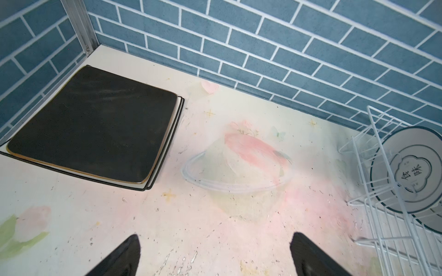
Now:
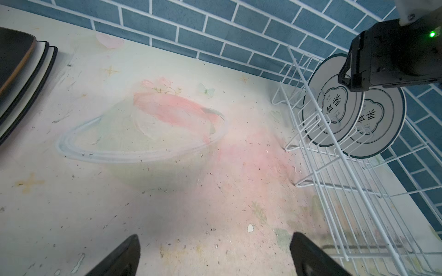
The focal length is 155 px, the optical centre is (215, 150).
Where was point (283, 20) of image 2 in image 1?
[366, 77]
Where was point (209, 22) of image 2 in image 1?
[290, 75]
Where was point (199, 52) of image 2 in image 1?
[274, 94]
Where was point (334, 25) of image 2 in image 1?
[427, 84]
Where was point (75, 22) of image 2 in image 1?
[187, 70]
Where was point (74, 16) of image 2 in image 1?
[189, 66]
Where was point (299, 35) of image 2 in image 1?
[381, 90]
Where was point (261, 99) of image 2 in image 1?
[327, 145]
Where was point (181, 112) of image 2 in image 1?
[257, 153]
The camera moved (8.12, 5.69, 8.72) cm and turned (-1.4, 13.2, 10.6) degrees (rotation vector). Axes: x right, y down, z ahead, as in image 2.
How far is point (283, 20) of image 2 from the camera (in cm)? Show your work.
In image 1: (366, 77)
Lens distortion: small, but non-square pixels can throw off triangulation
Depth ≈ 39.6 cm
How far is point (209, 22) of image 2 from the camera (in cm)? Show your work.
In image 1: (290, 75)
Lens distortion: small, but non-square pixels can throw off triangulation
Depth ≈ 38.3 cm
